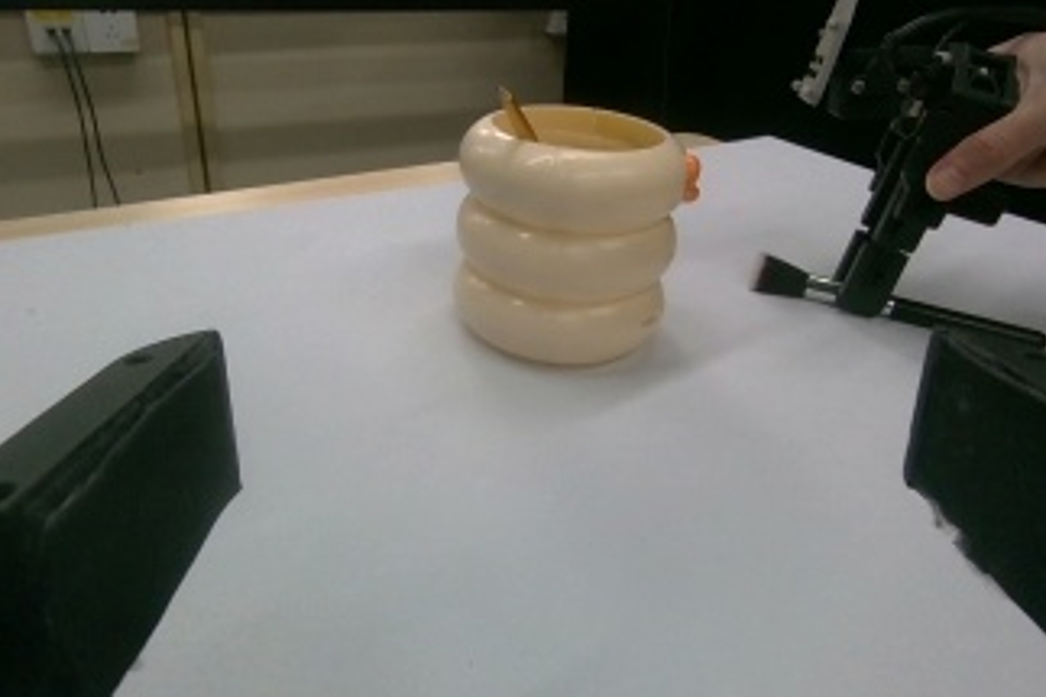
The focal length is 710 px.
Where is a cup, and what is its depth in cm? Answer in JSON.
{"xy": [565, 238], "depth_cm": 29.0}
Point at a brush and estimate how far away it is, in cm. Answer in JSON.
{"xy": [785, 273], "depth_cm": 39.9}
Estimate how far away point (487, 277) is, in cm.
31.4
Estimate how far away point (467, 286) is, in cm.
32.5
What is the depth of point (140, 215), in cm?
48.8
